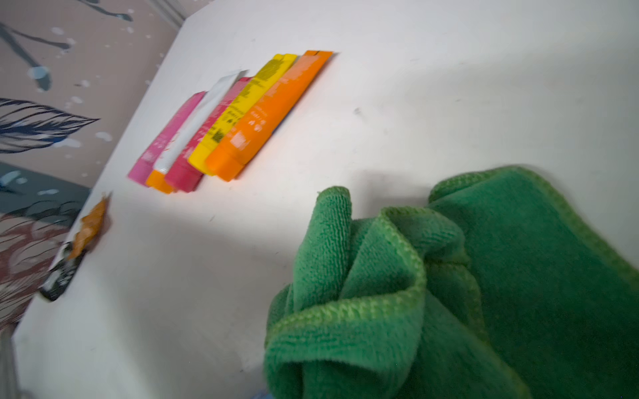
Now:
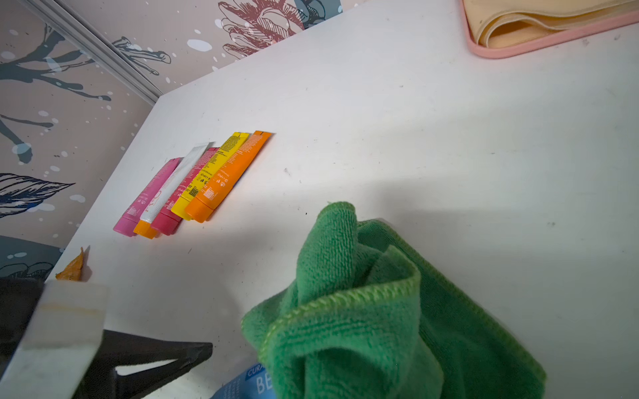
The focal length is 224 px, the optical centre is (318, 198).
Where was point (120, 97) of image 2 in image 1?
[143, 18]
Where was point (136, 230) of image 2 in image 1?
[149, 181]
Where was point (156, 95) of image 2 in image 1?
[182, 17]
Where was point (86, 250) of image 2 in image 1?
[108, 196]
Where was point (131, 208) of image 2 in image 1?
[147, 152]
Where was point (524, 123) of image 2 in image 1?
out of view
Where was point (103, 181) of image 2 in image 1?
[130, 120]
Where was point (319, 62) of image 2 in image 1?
out of view
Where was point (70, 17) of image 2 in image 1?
out of view
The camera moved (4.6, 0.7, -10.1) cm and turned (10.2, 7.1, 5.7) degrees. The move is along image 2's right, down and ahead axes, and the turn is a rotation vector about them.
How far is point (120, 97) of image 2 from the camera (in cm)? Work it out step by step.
In image 1: (143, 18)
Lens distortion: small, but non-square pixels can throw off triangulation
Estimated depth ≈ 61.3 cm
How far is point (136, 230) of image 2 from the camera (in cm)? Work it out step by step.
In image 1: (149, 181)
Lens distortion: small
With the camera's turn undone = (149, 181) rotated by (-10.2, -7.1, -5.7) degrees = (100, 242)
Parallax in x = 100 - 136 = -36 px
Pixels from centre = 100 - 318 = -218 px
Depth = (focal length · move right - pixels from centre · move ahead) / parallax = (224 · 4.6 - (-218) · (-10.1)) / (-36) = (1030.4 - 2201.8) / (-36) = -1171.4 / (-36) = 32.5 cm
